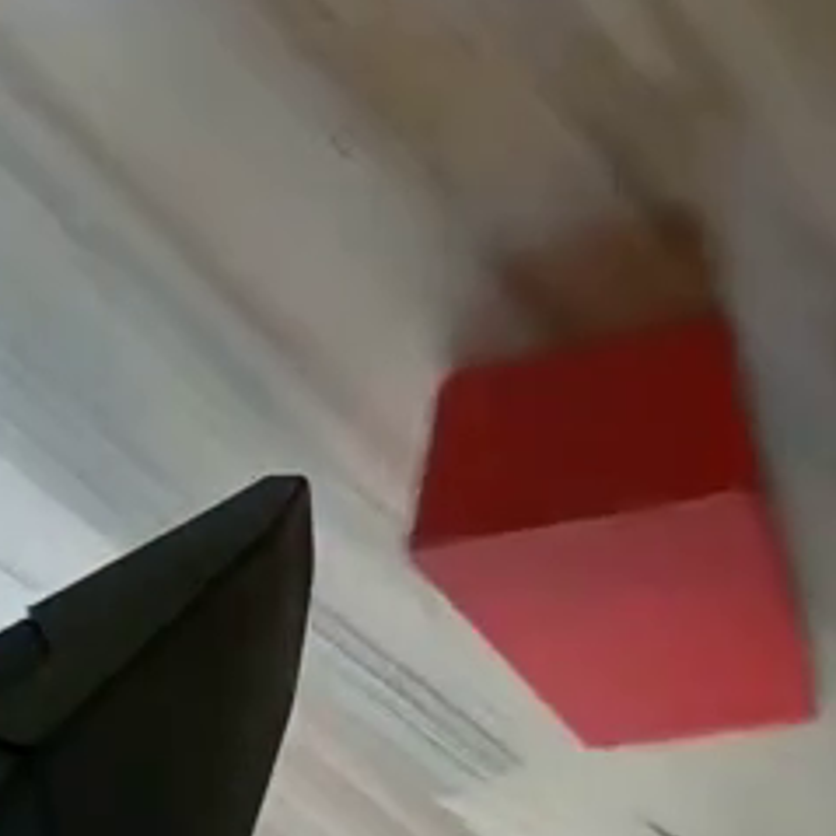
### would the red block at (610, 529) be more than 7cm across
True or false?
false

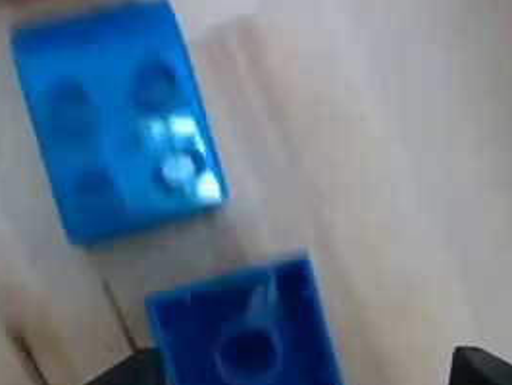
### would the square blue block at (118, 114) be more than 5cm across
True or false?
false

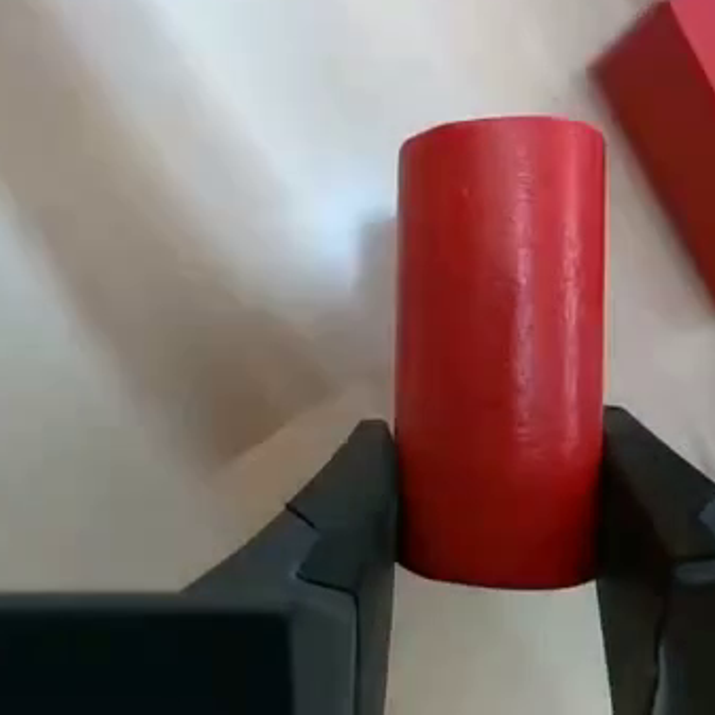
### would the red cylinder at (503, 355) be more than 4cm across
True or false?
false

